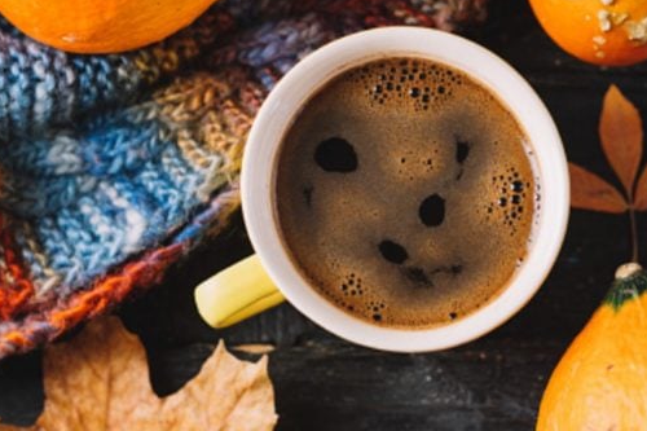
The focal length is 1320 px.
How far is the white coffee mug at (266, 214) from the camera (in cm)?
37.4
